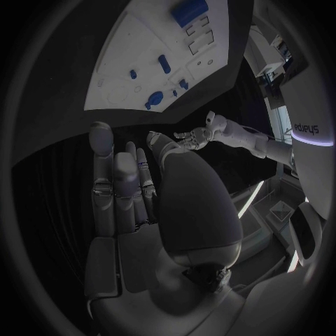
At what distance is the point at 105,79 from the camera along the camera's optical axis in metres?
0.143

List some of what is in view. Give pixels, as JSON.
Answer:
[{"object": "board", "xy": [134, 52]}]

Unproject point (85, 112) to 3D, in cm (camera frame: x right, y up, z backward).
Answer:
(-22.2, 12.1, -19.1)

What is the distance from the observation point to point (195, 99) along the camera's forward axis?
526 mm

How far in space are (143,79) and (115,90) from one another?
0.246 ft

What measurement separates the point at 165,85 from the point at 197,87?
0.213m

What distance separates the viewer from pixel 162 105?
1.369 ft

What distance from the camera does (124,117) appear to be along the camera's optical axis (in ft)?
1.133

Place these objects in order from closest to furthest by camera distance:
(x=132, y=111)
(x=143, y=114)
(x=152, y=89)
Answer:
(x=152, y=89) → (x=132, y=111) → (x=143, y=114)

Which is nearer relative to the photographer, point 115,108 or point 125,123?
point 115,108

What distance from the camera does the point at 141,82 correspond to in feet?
0.705

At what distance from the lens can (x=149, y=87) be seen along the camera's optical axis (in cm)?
25.4

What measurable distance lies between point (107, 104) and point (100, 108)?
22 millimetres

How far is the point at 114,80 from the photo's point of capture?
159 millimetres

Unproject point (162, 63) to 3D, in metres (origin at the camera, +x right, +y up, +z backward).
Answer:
(-0.006, 0.181, -0.159)

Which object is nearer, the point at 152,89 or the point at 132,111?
the point at 152,89

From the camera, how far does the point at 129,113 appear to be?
13.34 inches

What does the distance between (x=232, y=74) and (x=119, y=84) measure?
0.554m
